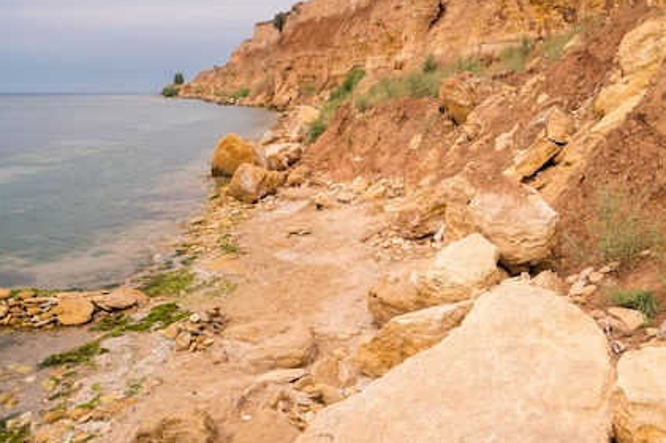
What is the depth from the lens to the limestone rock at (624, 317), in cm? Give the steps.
Edges: (607, 313), (646, 320)
True size across the line of sight ≈ 31.6 cm
Size in the image = sqrt((646 - 607)^2 + (320 - 313)^2) = 40 px
Focal length ≈ 520 px
Distance from the camera = focal length * true size / size in the image = 520 * 31.6 / 40 = 410.8 cm
